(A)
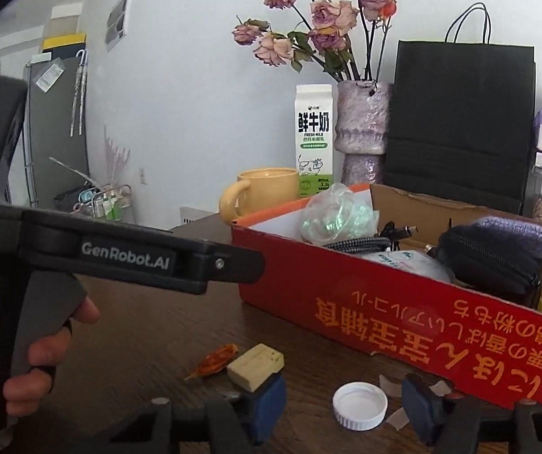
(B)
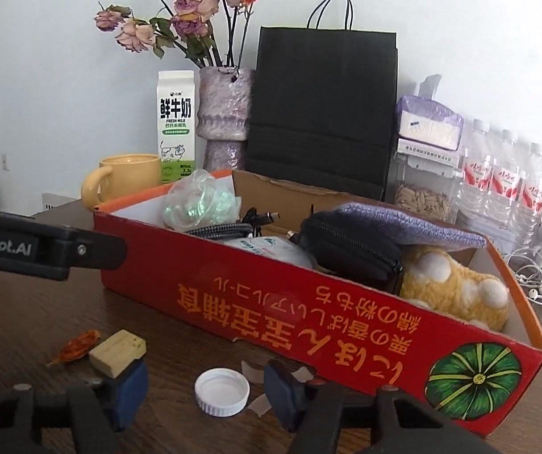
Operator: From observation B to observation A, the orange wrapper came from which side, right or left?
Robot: left
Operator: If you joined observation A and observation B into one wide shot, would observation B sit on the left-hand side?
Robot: no
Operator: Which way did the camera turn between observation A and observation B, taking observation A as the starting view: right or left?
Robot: right
